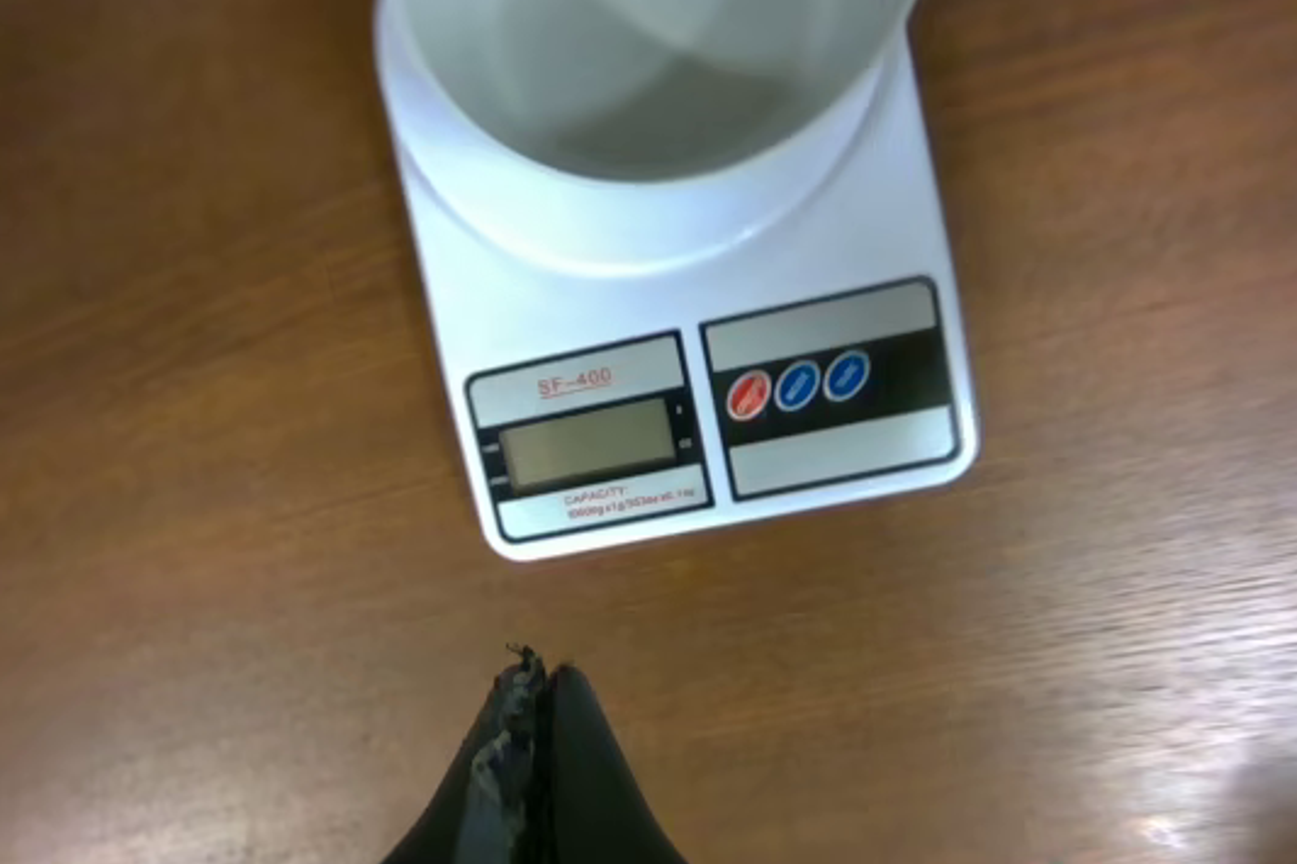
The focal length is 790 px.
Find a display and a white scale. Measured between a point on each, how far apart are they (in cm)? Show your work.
Display: at (614, 439), depth ≈ 24.4 cm
White scale: at (699, 322), depth ≈ 23.6 cm
Difference in the image plane ≈ 4.3 cm
Depth difference = 24.4 - 23.6 = 0.8 cm
Straight-line distance = √(difference in the image plane² + depth difference²) = √(4.3² + 0.8²) = 4.4 cm
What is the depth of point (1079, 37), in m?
0.238
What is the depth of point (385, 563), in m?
0.275
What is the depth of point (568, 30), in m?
0.218
